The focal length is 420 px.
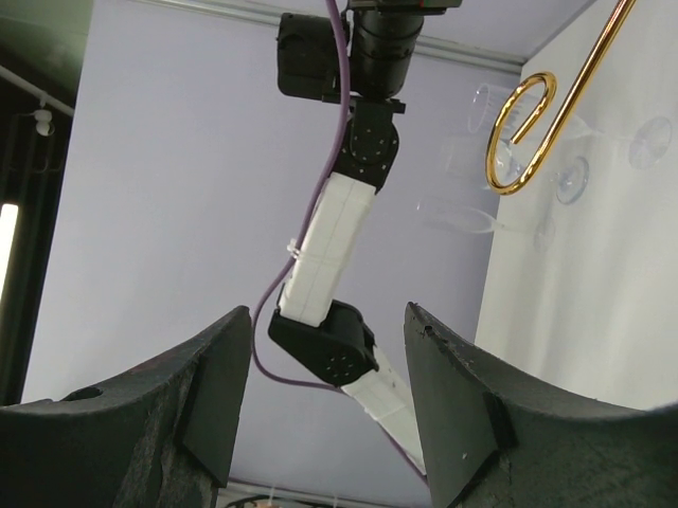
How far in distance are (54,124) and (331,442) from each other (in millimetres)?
2311

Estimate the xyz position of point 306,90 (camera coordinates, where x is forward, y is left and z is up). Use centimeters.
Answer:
(38.4, 3.0, 15.5)

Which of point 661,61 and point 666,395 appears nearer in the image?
point 666,395

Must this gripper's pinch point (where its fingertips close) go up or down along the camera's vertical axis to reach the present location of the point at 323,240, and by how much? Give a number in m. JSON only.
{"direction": "up", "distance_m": 0.037}

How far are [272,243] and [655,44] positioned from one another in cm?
70.0

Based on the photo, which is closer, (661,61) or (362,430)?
(661,61)

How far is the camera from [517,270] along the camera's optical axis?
0.73 metres

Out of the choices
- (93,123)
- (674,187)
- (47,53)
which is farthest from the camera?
(47,53)

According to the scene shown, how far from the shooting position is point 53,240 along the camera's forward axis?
887 mm

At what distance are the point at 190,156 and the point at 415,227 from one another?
0.51 m

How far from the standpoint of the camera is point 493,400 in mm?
71

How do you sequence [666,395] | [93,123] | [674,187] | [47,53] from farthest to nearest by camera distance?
[47,53] → [93,123] → [674,187] → [666,395]

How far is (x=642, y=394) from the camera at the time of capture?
1.373ft

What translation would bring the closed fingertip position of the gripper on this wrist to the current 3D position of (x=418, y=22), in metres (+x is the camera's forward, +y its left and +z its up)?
(0.177, -0.067, 0.206)

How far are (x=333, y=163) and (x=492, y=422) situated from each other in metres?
0.35

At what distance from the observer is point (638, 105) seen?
0.50m

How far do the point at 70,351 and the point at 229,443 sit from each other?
37.98 inches

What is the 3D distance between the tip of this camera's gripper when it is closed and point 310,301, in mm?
313

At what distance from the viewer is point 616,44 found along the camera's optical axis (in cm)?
56.1

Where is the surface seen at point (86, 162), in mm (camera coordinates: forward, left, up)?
(886, 544, 205)

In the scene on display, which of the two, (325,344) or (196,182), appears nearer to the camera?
(325,344)

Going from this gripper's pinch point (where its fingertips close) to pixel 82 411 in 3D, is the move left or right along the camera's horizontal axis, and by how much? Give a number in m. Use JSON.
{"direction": "left", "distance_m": 0.033}

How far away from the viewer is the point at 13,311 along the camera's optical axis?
2.34 m

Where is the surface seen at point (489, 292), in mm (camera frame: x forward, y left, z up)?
(833, -304, -71)

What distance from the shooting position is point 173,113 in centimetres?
88.8

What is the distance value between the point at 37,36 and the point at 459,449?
2681mm

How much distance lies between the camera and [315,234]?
0.43m
